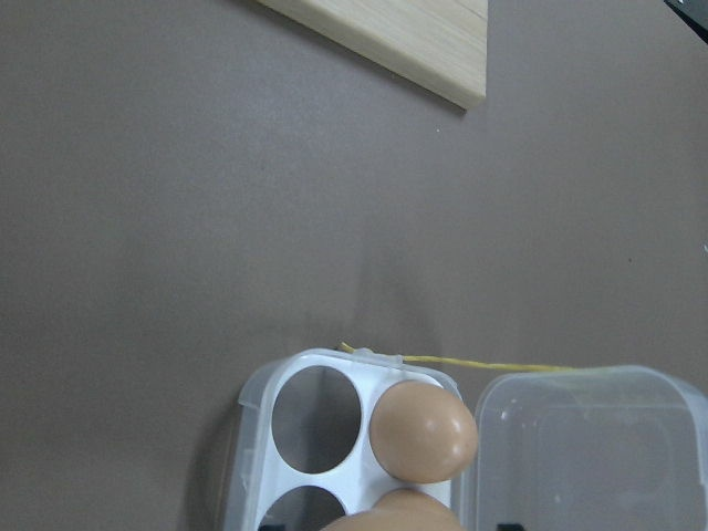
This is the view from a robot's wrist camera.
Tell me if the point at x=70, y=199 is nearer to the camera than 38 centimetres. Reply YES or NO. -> YES
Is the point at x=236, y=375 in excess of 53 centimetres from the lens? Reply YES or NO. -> NO
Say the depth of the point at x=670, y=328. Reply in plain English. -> The depth is 44 centimetres.
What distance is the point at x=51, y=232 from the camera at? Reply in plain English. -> 20 centimetres, roughly.
